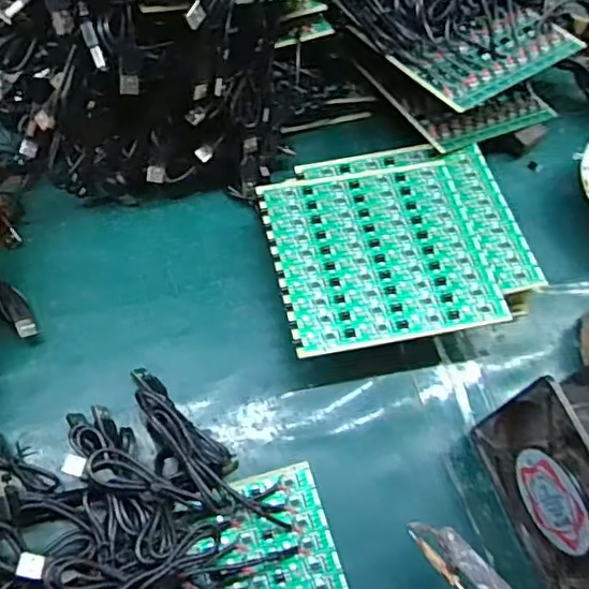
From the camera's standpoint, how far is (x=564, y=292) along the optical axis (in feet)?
1.732

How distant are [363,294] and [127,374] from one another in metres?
0.182

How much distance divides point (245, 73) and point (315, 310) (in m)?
0.186

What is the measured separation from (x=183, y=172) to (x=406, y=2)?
22.7 cm

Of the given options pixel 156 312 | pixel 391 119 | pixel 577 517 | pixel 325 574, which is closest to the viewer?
pixel 577 517

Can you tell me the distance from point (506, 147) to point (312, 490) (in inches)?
13.72

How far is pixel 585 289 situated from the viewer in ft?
1.739

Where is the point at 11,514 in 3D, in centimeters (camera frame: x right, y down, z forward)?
(-17.0, 13.1, 36.2)

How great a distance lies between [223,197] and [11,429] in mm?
248

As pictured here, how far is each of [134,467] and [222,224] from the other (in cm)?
21.4

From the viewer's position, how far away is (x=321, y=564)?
16.07 inches

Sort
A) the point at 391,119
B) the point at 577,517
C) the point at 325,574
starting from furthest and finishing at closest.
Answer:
the point at 391,119
the point at 325,574
the point at 577,517

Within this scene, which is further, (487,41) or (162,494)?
(487,41)

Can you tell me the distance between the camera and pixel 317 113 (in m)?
0.558

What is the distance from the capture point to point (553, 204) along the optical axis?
0.574 m

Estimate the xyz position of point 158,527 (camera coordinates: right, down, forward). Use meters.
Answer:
(-0.085, 0.143, 0.381)

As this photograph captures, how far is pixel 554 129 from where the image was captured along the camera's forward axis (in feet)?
1.966

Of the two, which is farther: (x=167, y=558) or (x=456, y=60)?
(x=456, y=60)

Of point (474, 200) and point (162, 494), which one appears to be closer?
point (162, 494)

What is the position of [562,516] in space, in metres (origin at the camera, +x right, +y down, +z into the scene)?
(0.153, 0.128, 0.377)

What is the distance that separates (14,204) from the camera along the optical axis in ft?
1.629

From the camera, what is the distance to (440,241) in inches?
18.86

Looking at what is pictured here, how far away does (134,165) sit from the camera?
504 mm
